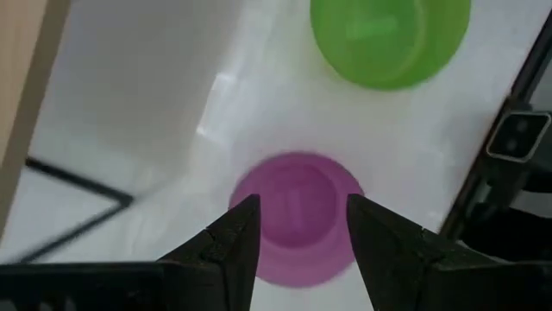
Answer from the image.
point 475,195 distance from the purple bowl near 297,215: 19cm.
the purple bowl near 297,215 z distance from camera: 27cm.
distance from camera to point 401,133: 28cm.
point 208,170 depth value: 28cm.
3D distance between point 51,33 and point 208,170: 18cm.
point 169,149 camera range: 27cm.
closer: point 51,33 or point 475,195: Point 51,33.
